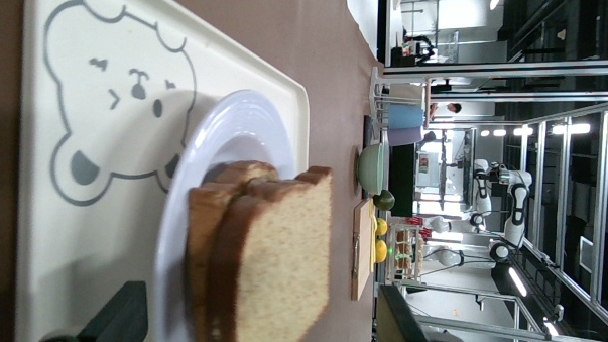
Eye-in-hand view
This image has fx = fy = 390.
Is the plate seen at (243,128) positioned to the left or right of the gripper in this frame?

Left

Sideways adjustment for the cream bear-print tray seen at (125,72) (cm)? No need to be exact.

Left: 7 centimeters

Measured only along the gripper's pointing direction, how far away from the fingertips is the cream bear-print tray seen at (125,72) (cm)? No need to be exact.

5 centimeters

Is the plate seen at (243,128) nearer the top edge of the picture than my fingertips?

Yes

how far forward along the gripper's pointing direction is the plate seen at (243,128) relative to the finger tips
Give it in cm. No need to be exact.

12 centimeters

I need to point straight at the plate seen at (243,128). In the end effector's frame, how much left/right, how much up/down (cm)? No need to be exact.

Left: 2 centimeters and up: 7 centimeters

